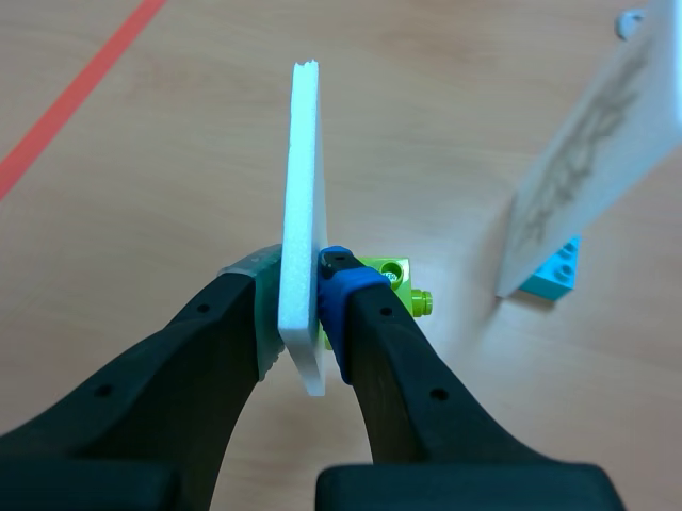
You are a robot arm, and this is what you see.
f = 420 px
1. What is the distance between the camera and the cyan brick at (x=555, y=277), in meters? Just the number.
0.243
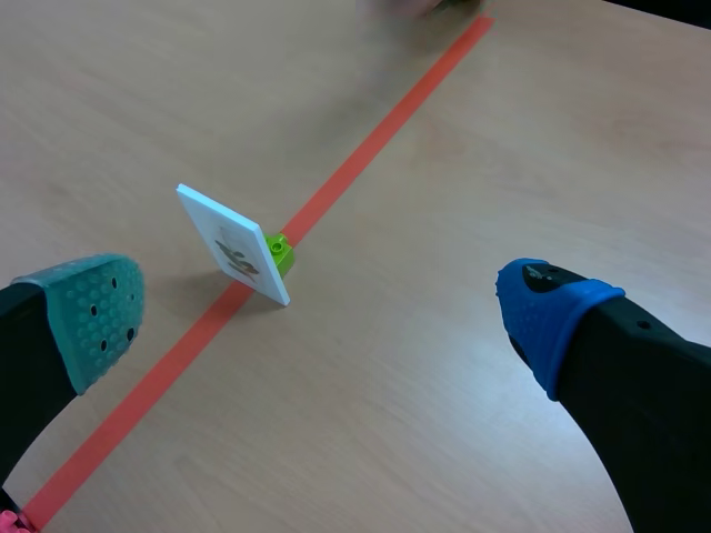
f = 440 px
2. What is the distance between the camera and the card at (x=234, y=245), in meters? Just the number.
0.287
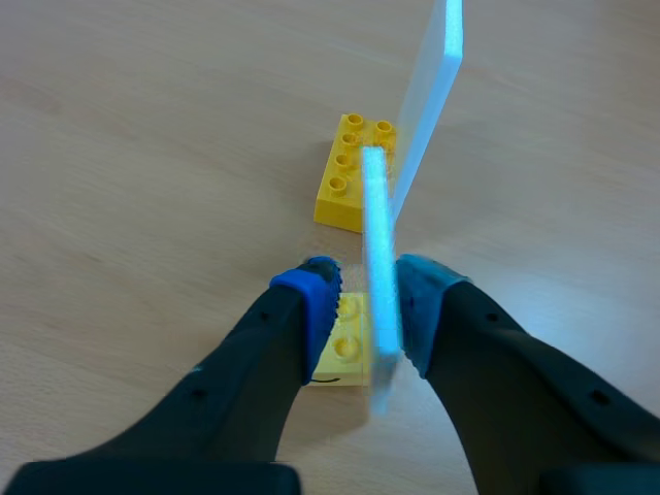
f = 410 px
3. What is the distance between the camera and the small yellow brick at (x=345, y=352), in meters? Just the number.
0.148
